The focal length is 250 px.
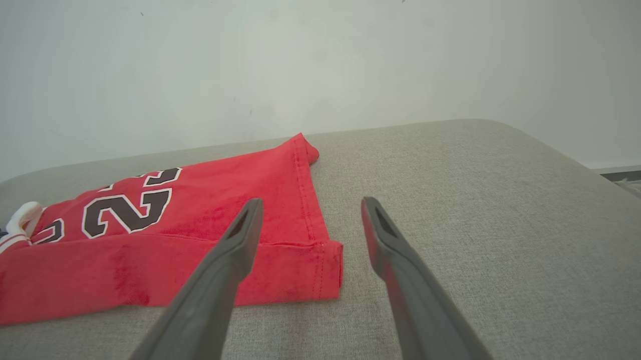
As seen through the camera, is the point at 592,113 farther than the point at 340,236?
Yes

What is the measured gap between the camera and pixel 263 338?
16.4cm

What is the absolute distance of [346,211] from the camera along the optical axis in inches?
9.86

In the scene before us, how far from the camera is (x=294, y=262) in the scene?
0.587 ft

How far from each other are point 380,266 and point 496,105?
0.75 m

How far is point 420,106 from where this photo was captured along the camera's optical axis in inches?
25.14

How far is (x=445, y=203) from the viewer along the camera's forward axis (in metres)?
0.25

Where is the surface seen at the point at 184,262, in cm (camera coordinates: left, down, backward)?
(10.3, 6.4, -18.5)

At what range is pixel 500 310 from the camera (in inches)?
6.43

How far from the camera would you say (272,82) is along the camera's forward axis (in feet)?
1.97

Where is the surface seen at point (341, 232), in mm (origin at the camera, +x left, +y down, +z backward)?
(-20, 50, -229)

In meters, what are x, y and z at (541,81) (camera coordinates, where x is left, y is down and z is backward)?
(-0.565, -0.250, -0.604)

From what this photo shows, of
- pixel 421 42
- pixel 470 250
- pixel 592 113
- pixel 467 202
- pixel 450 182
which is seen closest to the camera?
pixel 470 250

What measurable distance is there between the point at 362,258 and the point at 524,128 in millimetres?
741

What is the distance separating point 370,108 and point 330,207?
1.490 ft

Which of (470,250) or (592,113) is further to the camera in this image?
(592,113)

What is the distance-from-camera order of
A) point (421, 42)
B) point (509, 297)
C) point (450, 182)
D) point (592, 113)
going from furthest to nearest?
point (592, 113) > point (421, 42) > point (450, 182) > point (509, 297)

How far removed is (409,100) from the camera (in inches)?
24.79

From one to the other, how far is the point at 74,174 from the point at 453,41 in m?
0.81

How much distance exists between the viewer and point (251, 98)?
24.43 inches

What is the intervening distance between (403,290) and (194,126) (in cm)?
71.4

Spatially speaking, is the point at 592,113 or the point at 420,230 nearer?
the point at 420,230

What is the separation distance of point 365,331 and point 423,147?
0.892 feet
